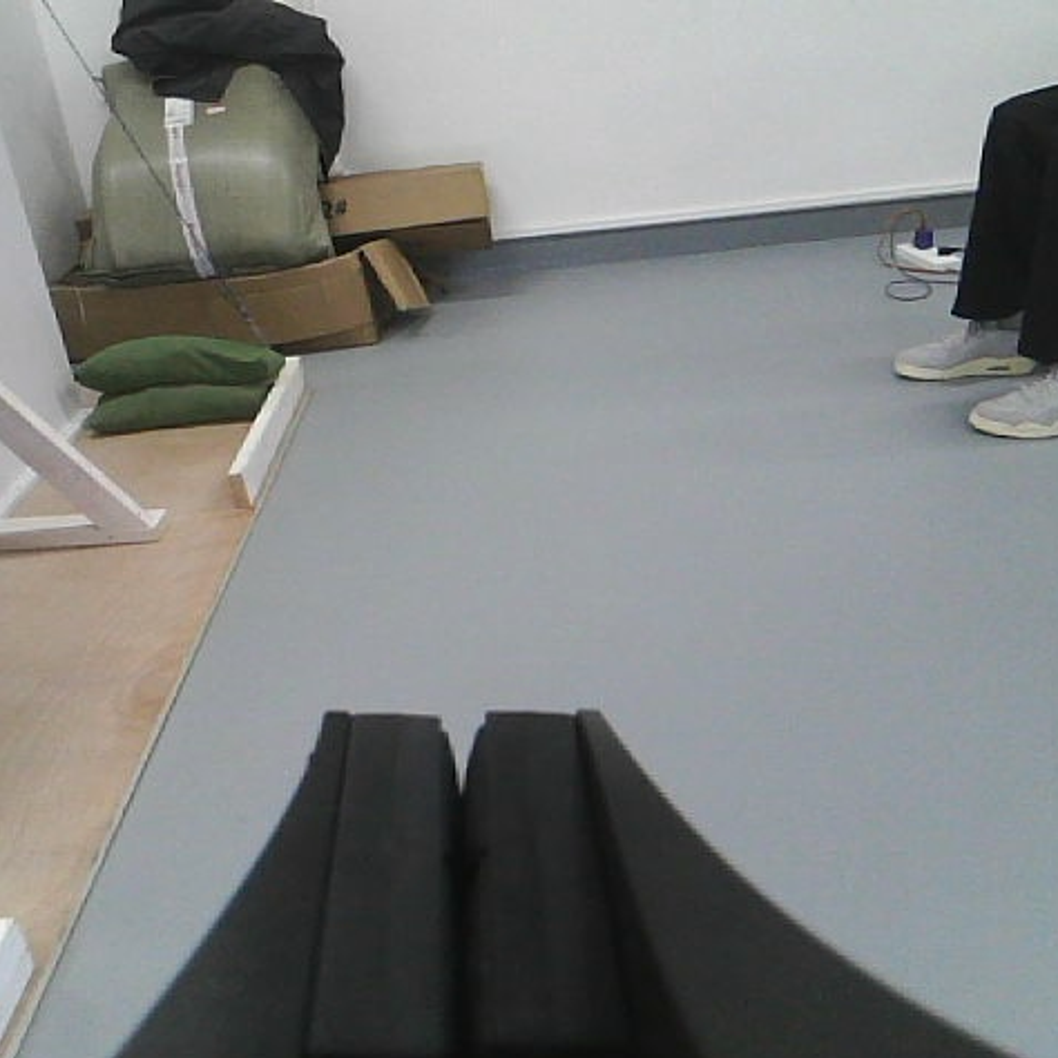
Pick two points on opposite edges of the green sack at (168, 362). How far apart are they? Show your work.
Real size ≈ 47.3 cm
Opposite edges: (74, 369), (277, 354)
Size in the image = √((277 - 74)² + (369 - 354)²) = 204 px
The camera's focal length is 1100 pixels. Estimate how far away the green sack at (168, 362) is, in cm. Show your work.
Distance = focal length · real size / size in the image = 1100 · 47.3 / 204 = 255.0 cm
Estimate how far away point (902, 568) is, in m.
1.78
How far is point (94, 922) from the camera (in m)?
1.31
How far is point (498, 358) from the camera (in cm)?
284.3
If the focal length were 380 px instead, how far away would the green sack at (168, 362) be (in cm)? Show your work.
Distance = focal length · real size / size in the image = 380 · 47.3 / 204 = 88.1 cm
